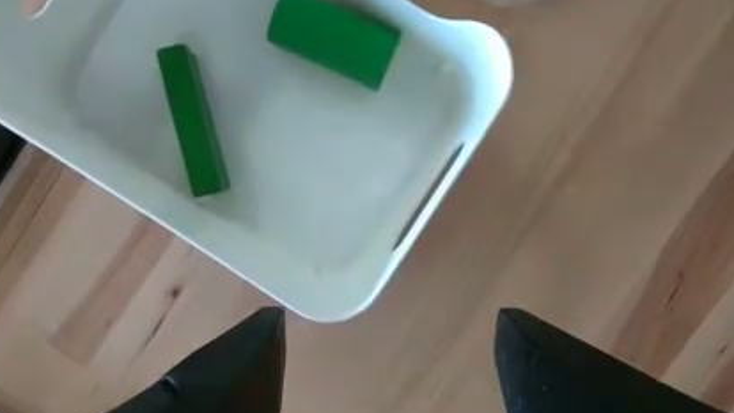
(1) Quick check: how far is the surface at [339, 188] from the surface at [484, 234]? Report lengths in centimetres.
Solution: Roughly 8.3 cm in a straight line.
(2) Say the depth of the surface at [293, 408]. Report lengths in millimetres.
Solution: Estimated at 311 mm.
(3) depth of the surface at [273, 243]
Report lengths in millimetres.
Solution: Roughly 307 mm.
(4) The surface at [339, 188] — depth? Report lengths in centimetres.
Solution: About 30.9 cm from the camera.
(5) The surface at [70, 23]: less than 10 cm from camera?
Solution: No
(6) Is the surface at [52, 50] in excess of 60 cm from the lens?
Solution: No
